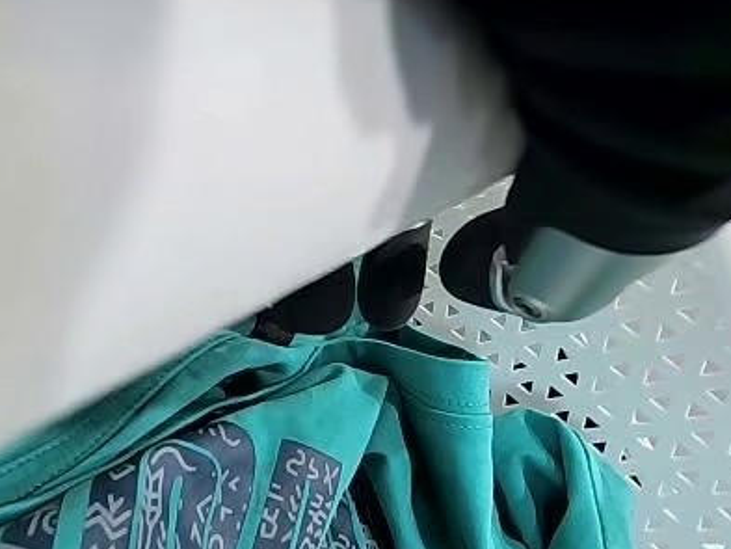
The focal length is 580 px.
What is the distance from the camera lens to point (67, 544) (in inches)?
3.98

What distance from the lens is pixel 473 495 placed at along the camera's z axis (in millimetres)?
180

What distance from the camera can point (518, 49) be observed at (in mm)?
66

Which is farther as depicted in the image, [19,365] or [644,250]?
[644,250]

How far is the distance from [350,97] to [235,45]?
0.01 m

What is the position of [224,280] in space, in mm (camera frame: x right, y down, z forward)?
(-15, 1, 59)

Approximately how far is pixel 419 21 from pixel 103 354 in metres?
0.05

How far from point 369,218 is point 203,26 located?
2.9cm

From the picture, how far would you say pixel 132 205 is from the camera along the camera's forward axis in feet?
0.16

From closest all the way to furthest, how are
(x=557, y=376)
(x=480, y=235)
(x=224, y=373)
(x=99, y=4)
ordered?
1. (x=99, y=4)
2. (x=480, y=235)
3. (x=224, y=373)
4. (x=557, y=376)

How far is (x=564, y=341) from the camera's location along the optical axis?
236mm

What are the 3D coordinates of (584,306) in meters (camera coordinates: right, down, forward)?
(0.038, 0.006, 0.106)

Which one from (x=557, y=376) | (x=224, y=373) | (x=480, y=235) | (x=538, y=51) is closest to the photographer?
(x=538, y=51)

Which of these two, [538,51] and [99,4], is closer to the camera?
[99,4]

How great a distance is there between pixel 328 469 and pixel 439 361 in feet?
0.16

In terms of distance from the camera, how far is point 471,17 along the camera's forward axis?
67 millimetres

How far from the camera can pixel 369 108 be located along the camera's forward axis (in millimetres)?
64

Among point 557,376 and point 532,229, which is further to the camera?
point 557,376

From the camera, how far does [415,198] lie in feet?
0.25

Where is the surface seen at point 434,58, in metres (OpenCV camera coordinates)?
(0.008, -0.024, 0.067)

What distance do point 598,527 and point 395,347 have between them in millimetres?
85

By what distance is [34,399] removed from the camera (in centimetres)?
4.6

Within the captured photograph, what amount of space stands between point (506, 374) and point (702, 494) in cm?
8.3
